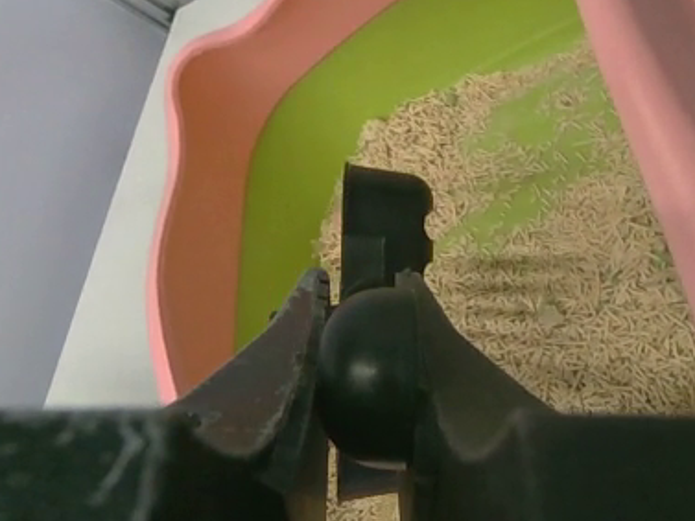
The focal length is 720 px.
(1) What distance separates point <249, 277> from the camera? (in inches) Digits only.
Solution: 15.9
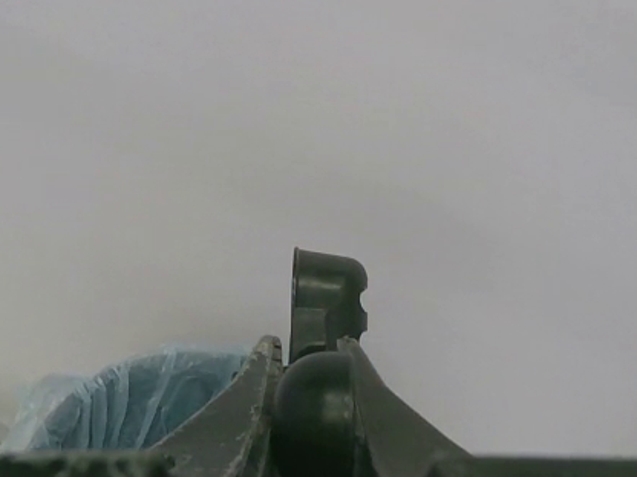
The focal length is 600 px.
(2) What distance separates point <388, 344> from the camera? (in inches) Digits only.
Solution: 18.9
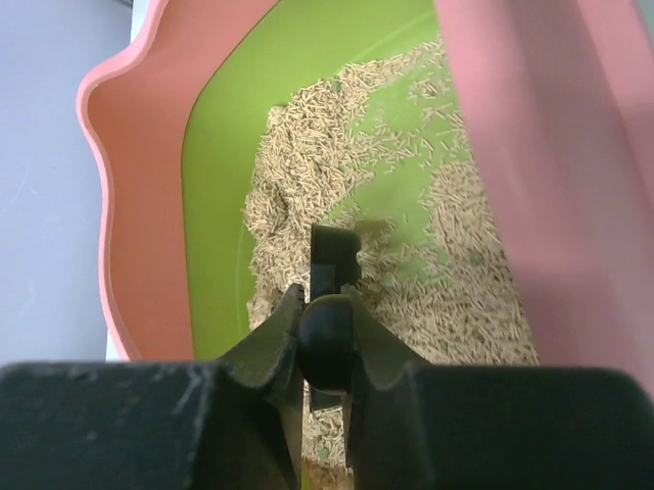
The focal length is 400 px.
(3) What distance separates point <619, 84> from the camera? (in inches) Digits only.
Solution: 4.6
